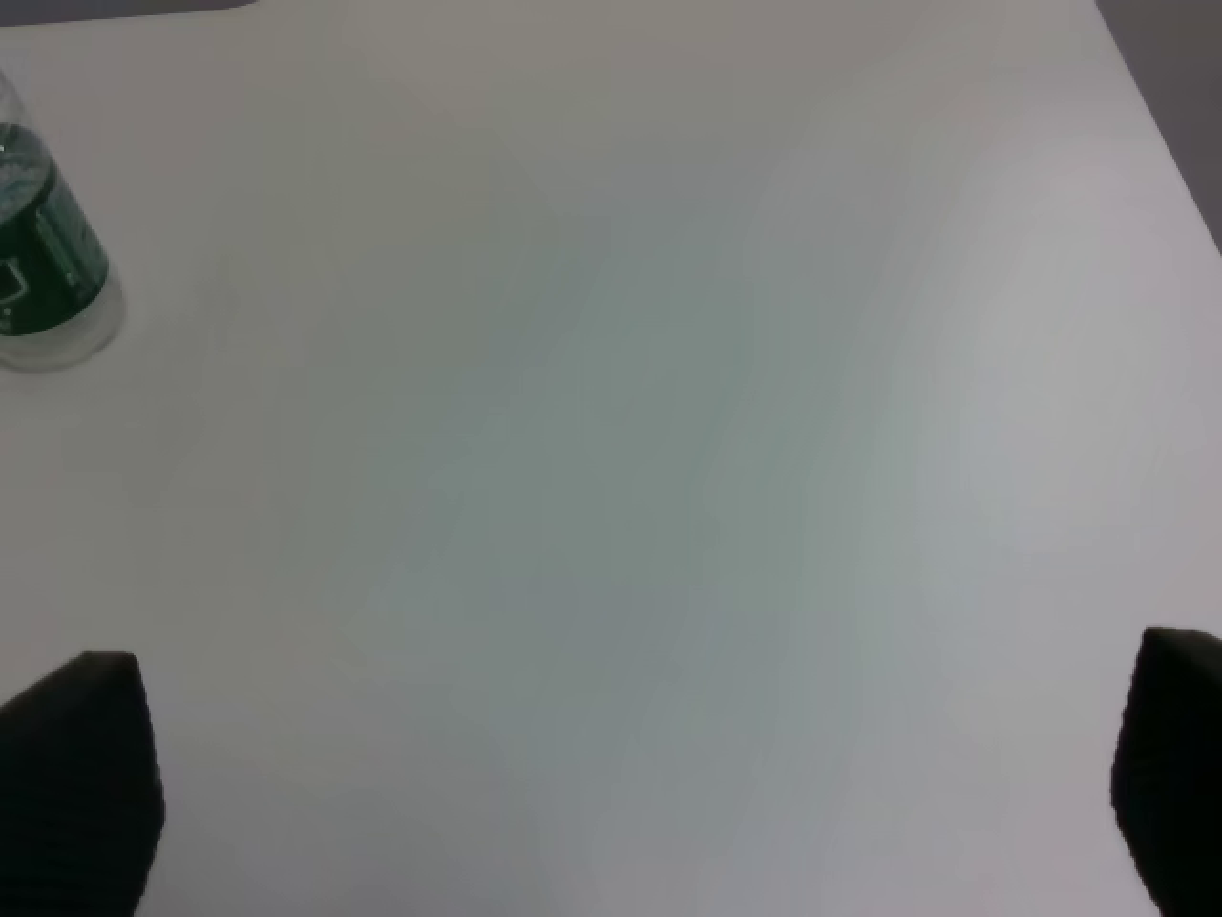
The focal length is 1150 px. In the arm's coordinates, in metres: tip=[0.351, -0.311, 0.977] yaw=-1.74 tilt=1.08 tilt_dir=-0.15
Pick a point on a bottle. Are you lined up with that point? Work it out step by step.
Bottle: pixel (62, 295)
Going straight down, the gripper lands: below the picture
Error right in the picture ≈ -0.179 m
Error up in the picture ≈ 0.223 m
Picture right, in the arm's axes = (cos(yaw), sin(yaw)) = (cos(-1.74), sin(-1.74)) = (-0.168, -0.986)
Picture up, in the arm's axes = (-sin(yaw), cos(yaw)) = (0.986, -0.168)
Move = error right × picture right + error up × picture up = -0.179 × (-0.168, -0.986) + 0.223 × (0.986, -0.168) = (0.250, 0.139) m
Goal = tip + move = (0.351, -0.311) + (0.250, 0.139) = (0.601, -0.172) m
Distance to move = √(0.250² + 0.139²) = 0.286 m
Lined up (within 0.02 m)? 0.286 ≥ 0.02, so no
